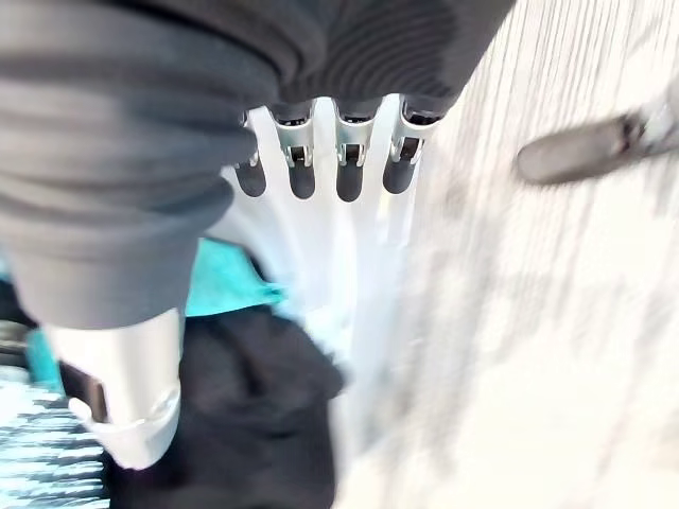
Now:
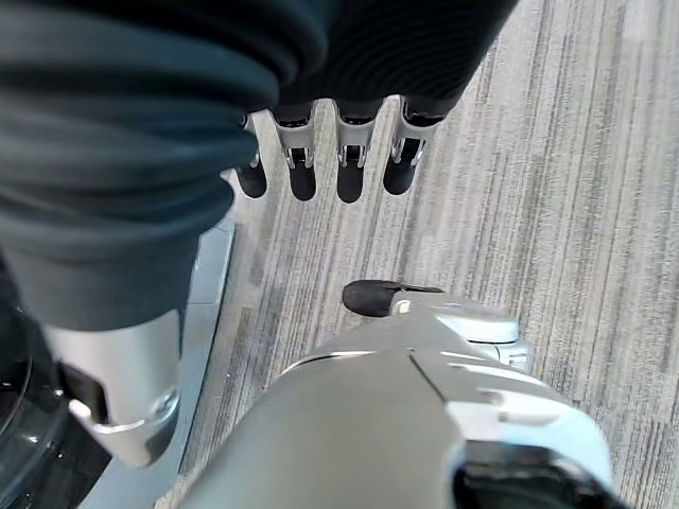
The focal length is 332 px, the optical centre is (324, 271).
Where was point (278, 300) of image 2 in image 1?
[501, 242]
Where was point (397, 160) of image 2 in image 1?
on the gripper
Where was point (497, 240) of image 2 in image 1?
out of view
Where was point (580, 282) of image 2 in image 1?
out of view
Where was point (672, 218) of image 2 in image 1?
out of view
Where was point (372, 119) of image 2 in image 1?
on the gripper
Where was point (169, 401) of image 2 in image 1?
on the gripper
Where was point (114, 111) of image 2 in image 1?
on the gripper
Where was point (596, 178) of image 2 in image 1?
out of view
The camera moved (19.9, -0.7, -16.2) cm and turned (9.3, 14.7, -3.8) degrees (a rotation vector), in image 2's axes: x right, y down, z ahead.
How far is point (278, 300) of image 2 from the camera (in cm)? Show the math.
In image 1: (501, 242)
Lens distortion: small
Corrected for the turn = (501, 242) rotated by (-9.3, -14.7, 3.8) degrees = (403, 304)
Parallax in x = 403 − 278 = 125 px
Pixels from centre = 403 − 324 = 79 px
Depth = (focal length × move right − pixels from centre × move ahead) ÷ parallax = (332 × 19.9 − 79 × (-16.2)) ÷ 125 = (6606.8 − (-1279.8)) ÷ 125 = 7886.6 ÷ 125 = 63.1 cm
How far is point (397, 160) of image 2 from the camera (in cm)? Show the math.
In image 1: it moves with the camera, so can't triangulate
Depth by eye ≈ 16.3 cm
